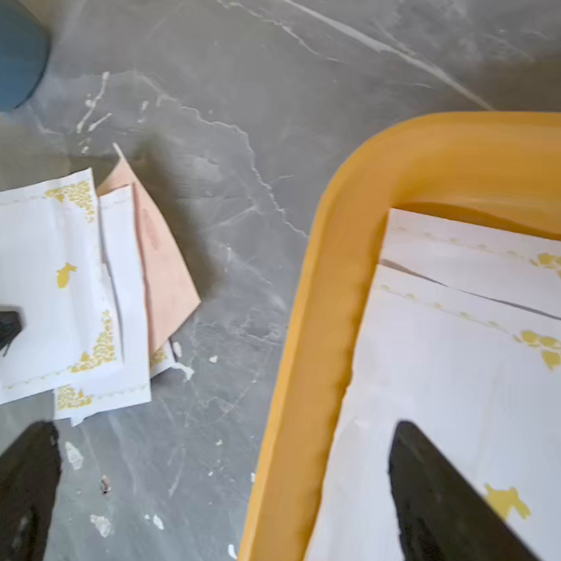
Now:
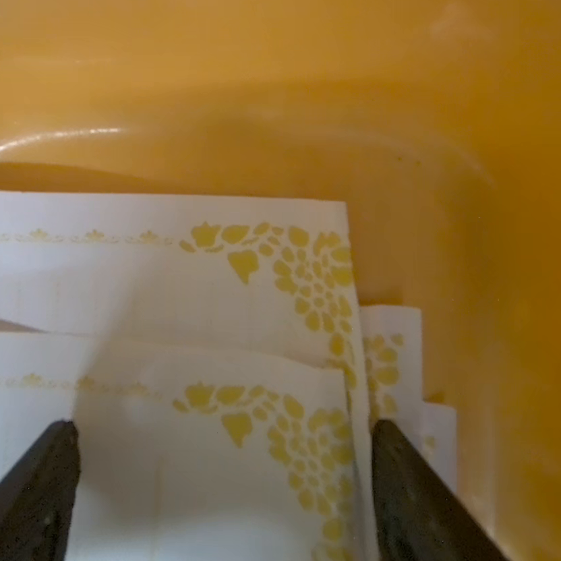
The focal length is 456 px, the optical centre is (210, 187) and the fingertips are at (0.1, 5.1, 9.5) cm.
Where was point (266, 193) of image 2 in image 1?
out of view
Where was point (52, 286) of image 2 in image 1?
[454, 266]
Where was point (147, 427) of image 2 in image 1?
[495, 345]
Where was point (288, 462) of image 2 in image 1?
out of view
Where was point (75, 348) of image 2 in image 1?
[461, 297]
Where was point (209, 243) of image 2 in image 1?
[547, 263]
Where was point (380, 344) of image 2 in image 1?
out of view
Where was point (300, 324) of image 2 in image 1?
out of view
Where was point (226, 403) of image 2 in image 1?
[545, 345]
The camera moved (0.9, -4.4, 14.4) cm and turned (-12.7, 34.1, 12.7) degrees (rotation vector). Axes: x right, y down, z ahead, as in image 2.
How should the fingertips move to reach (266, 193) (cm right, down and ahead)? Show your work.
Same point in image 1: out of view, so can't triangulate
Estimated depth ≈ 9.8 cm
Right of the camera = (x - centre x) × depth / focal length = (266 - 210) × 9.8 / 456 = 1.2 cm
Down from the camera = (y - centre y) × depth / focal length = (193 - 187) × 9.8 / 456 = 0.1 cm
From the fingertips = (right, down, depth) - fingertips = (1.2, 0.1, 9.8) - (0.1, 5.1, 9.5) = (1.1, -5.0, 0.3) cm
Would the fingertips close on that exact spot? no
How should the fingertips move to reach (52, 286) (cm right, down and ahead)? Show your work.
Same point in image 1: (454, 266)
Lens distortion: small
Corrected for the turn = (454, 266) rotated by (12.7, -34.1, -12.7) degrees = (162, 139)
Disparity in y = 139 - 286 = -147 px
Pixels from centre = 139 - 187 = -48 px
Depth = (focal length × move down - pixels from centre × move ahead) / disparity = (456 × (-4.4) - (-48) × 14.4) / (-147) = (-2006.4 - (-691.2)) / (-147) = -1315.2 / (-147) = 8.9 cm
Right of the camera = (x - centre x) × depth / focal length = (52 - 210) × 8.9 / 456 = -3.1 cm
Down from the camera = (y - centre y) × depth / focal length = (286 - 187) × 8.9 / 456 = 1.9 cm
From the fingertips = (right, down, depth) - fingertips = (-3.1, 1.9, 8.9) - (0.1, 5.1, 9.5) = (-3.2, -3.2, -0.6) cm
Would the fingertips close on that exact spot? no
